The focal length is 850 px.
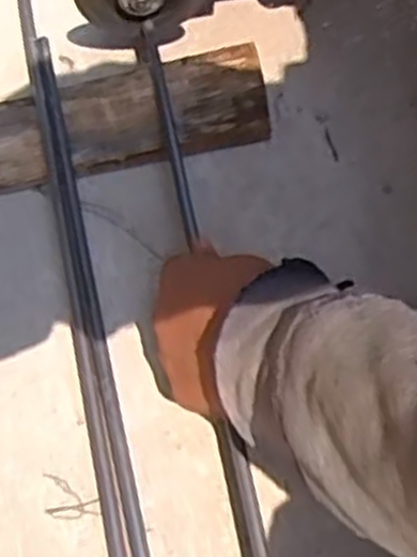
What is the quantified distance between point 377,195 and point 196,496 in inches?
9.30

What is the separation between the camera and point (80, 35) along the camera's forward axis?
0.621 meters

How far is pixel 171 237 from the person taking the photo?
1.755 feet

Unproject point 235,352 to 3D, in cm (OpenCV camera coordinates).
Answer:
(1.2, 3.2, 36.5)

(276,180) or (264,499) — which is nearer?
(264,499)

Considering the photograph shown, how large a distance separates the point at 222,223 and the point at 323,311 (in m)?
0.244

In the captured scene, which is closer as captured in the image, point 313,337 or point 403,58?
point 313,337

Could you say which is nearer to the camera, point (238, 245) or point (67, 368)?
point (67, 368)

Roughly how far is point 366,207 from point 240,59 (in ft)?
0.426

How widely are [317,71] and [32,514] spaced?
353mm

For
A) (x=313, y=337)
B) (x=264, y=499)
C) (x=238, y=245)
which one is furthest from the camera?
(x=238, y=245)

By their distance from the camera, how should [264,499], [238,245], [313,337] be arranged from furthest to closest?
[238,245]
[264,499]
[313,337]

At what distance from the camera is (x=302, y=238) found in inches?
22.06

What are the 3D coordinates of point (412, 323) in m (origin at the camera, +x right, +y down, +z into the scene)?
(0.068, 0.015, 0.282)

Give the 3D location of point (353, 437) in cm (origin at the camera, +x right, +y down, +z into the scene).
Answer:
(4.7, 5.1, 27.6)

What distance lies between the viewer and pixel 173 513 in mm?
462

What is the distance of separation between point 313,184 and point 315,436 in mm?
296

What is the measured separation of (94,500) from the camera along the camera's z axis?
465 millimetres

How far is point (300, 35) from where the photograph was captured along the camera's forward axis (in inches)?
24.18

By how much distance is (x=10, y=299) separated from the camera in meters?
0.529

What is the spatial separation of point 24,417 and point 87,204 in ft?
0.483

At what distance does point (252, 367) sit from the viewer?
1.163 ft

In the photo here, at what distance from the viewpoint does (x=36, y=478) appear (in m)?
0.470
